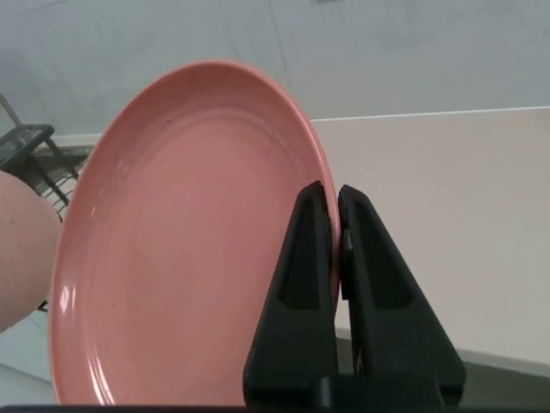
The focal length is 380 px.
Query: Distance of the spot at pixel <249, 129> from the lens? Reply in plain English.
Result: The camera is separated from the spot at pixel <249, 129> by 6.0 in.
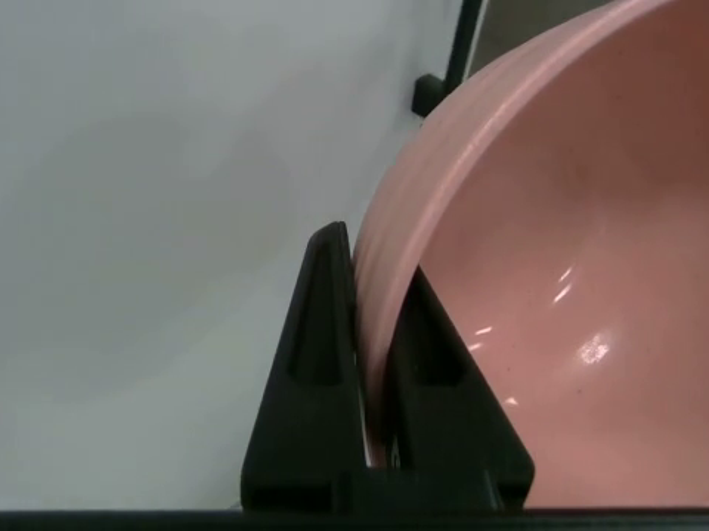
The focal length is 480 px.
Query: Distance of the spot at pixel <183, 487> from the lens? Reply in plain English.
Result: The camera is separated from the spot at pixel <183, 487> by 16.8 in.
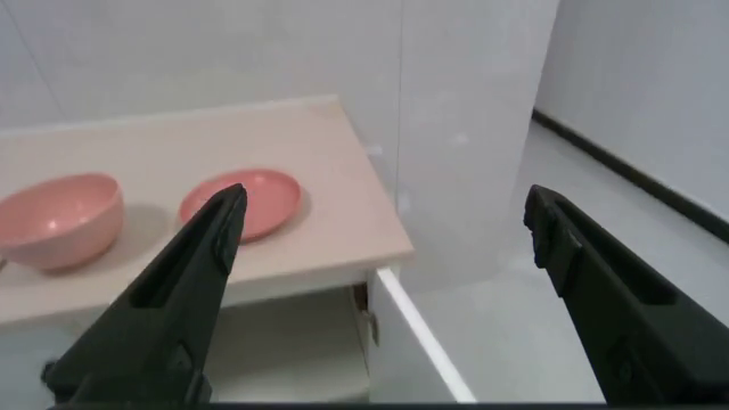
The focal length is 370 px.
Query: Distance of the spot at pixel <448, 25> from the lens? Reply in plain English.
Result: The camera is separated from the spot at pixel <448, 25> by 35.3 in.
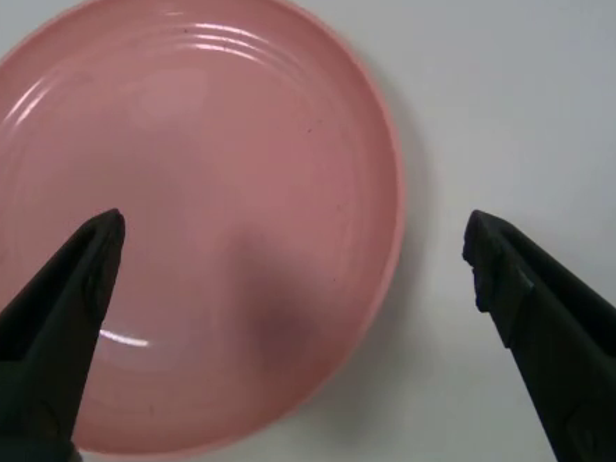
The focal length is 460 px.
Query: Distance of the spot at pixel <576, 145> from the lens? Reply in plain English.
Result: The camera is separated from the spot at pixel <576, 145> by 6.4 in.
